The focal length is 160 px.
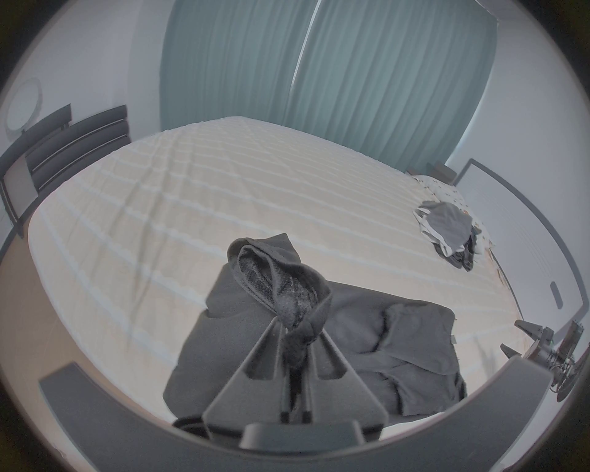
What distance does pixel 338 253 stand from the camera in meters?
0.295

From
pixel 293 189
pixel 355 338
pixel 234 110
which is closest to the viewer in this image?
pixel 355 338

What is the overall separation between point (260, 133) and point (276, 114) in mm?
791

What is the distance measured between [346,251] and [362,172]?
0.573 metres

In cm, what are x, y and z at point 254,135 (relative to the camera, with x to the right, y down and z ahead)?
(-20.1, -51.0, 71.7)

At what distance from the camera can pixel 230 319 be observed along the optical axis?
14.8cm

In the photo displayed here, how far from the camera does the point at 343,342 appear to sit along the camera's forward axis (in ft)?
0.547

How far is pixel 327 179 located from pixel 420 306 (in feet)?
1.484

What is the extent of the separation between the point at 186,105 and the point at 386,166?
216.9 centimetres

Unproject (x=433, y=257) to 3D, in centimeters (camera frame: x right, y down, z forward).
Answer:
(41.8, 6.3, 38.1)

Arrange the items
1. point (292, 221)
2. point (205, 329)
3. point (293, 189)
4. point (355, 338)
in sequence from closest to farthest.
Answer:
point (205, 329) → point (355, 338) → point (292, 221) → point (293, 189)

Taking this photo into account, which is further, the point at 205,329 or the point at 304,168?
the point at 304,168

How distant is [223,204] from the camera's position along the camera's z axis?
0.306 meters

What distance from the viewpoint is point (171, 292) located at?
169mm

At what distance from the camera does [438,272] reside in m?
0.338

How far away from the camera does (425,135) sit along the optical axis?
43.04 inches

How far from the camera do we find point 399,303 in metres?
0.230

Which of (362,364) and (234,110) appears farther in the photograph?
(234,110)

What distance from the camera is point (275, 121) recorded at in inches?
52.79

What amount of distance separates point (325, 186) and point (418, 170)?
5.293 feet

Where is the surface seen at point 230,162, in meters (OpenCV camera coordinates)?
(-0.196, -0.227, 0.443)

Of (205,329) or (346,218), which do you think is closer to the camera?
(205,329)

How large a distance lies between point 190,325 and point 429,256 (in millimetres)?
566
